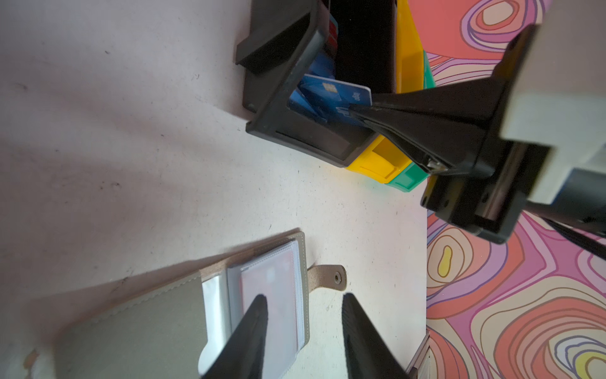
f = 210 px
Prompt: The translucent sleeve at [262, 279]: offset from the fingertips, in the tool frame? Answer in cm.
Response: 3 centimetres to the left, then 4 centimetres down, then 5 centimetres forward

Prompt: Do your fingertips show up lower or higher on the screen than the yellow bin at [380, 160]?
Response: lower

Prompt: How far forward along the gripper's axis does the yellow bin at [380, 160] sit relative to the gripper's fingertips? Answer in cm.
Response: 18 centimetres

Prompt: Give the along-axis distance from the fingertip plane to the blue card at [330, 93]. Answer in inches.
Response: 4 inches

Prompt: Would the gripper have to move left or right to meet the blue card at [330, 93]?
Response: right

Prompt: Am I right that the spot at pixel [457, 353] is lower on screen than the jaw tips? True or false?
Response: true

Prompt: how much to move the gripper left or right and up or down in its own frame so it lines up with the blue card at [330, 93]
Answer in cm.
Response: 2 centimetres to the right, then 8 centimetres up

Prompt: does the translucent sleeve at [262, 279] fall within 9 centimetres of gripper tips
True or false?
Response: true

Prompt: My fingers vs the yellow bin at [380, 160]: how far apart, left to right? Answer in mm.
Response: 95 millimetres to the right

